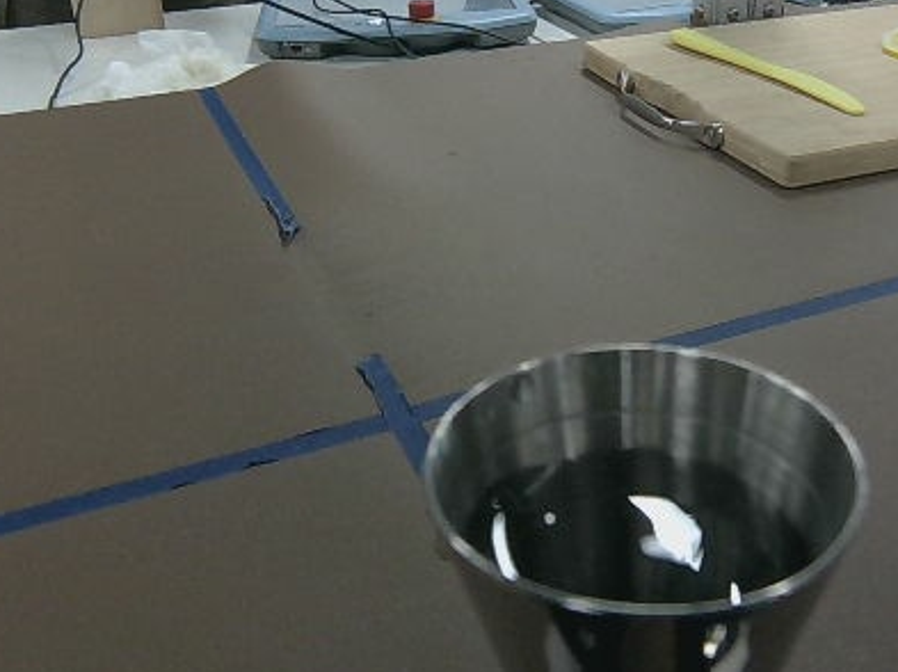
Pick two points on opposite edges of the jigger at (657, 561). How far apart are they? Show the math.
Physical size ≈ 6.2 cm
Endpoints: (453, 561), (835, 561)
Apparent size = 835 - 453 = 382 px
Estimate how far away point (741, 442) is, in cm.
21.3
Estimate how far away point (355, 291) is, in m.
0.434
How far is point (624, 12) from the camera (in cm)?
115.9
